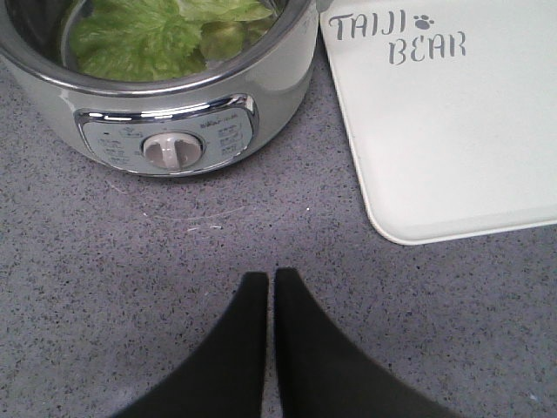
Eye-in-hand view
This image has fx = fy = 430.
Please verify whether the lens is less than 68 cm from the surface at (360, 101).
Yep.

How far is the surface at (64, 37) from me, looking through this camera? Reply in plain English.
The distance from the camera to the surface at (64, 37) comes out to 35.5 cm.

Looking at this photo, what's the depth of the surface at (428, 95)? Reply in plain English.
The distance between the lens and the surface at (428, 95) is 40.7 cm.

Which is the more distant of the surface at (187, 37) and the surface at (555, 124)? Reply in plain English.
As for the surface at (187, 37) and the surface at (555, 124), the farther away is the surface at (555, 124).

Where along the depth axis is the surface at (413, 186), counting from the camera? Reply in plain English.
Looking through the camera, the surface at (413, 186) is about 37.0 cm away.

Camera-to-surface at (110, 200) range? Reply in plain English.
Seen from the camera, the surface at (110, 200) lies at a depth of 36.9 cm.

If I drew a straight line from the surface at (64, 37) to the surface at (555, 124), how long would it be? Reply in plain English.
distance from the surface at (64, 37) to the surface at (555, 124) is roughly 43.5 cm

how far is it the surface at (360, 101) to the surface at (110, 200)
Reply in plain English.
The distance of the surface at (360, 101) from the surface at (110, 200) is about 24.2 cm.

